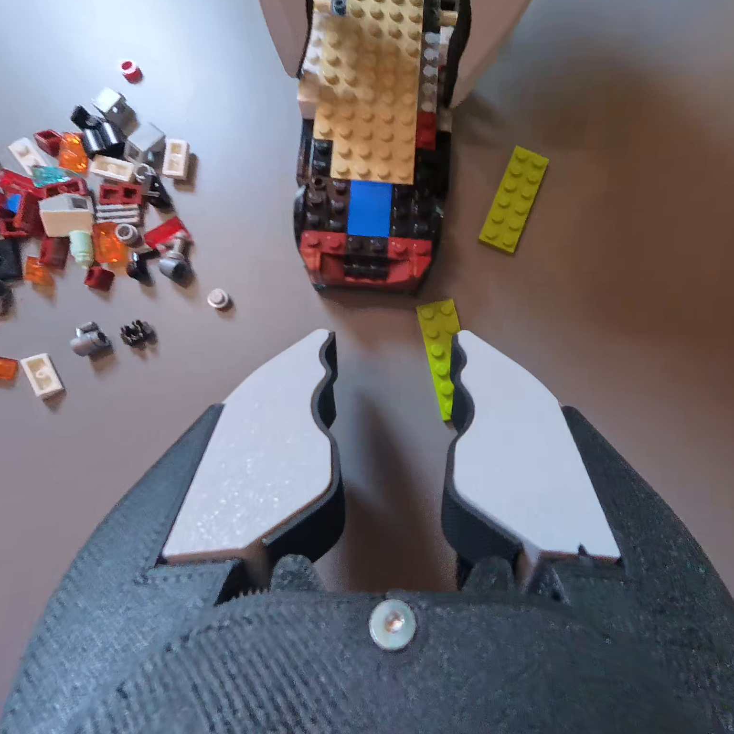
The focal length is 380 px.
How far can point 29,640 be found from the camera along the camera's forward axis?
5.89 inches

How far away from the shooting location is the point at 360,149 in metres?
0.149

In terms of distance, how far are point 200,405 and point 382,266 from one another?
0.091 m

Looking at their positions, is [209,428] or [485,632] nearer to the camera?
[485,632]

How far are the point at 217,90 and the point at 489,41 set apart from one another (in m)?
0.119

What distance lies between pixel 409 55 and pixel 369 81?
0.021 metres

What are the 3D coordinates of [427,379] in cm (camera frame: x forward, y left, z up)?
(15.9, -2.6, -0.5)

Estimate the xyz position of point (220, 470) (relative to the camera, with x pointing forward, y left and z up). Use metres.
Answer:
(0.078, 0.028, -0.020)

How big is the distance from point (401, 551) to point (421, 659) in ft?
0.360

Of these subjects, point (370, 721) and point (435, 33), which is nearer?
point (370, 721)

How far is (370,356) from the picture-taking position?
0.161 metres

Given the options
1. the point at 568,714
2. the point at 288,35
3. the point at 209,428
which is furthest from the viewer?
the point at 288,35

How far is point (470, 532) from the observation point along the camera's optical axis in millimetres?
70

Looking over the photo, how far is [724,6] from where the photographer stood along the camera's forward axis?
0.176 m

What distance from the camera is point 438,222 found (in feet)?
0.474

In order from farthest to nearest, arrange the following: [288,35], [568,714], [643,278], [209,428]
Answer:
1. [643,278]
2. [288,35]
3. [209,428]
4. [568,714]

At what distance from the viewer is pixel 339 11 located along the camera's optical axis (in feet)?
0.526

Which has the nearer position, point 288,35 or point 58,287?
point 288,35

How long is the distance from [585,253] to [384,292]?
0.092 meters

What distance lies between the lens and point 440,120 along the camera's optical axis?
0.538 feet

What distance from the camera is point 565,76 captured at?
0.174 metres

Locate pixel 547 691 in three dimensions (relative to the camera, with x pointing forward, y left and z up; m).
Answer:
(0.043, -0.021, -0.037)

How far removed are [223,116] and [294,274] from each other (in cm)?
8.1
